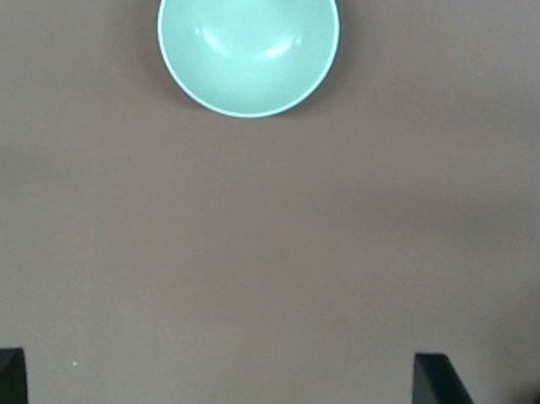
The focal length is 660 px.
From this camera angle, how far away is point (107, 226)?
1.975ft

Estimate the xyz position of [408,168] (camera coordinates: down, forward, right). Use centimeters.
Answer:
(-3.0, 57.9, 12.2)

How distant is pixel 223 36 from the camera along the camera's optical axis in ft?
1.734

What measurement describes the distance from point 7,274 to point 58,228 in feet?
0.231

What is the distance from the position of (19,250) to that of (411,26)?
1.327ft

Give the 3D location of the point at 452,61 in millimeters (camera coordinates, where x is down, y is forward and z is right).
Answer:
(-118, 542, 153)

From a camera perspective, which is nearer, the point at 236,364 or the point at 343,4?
the point at 343,4

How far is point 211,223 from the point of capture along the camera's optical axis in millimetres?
601

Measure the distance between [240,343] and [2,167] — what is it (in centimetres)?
27.5

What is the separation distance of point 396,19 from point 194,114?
188mm

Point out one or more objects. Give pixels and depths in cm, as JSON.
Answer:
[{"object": "green bowl", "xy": [248, 26], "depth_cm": 52.8}]

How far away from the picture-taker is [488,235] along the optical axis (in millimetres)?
603

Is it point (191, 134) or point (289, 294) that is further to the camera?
point (289, 294)

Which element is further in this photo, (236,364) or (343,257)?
(236,364)

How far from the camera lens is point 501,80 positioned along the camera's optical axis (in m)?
0.548

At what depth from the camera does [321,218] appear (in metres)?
0.598

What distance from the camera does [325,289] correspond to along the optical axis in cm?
62.5

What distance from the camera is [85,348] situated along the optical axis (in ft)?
2.140
